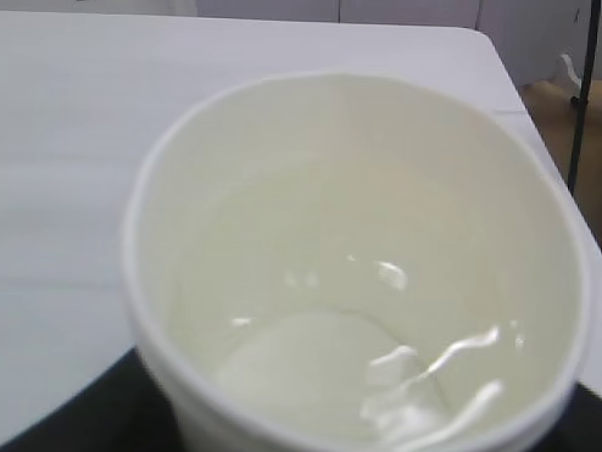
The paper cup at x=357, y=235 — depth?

129 mm

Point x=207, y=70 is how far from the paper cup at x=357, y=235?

365 mm

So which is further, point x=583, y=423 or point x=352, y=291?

Point x=352, y=291

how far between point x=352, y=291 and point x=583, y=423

63 mm

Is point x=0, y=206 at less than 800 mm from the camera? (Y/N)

Y

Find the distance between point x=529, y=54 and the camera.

1583 mm

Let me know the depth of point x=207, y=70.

462 mm

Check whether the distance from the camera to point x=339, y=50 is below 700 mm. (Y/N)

Y

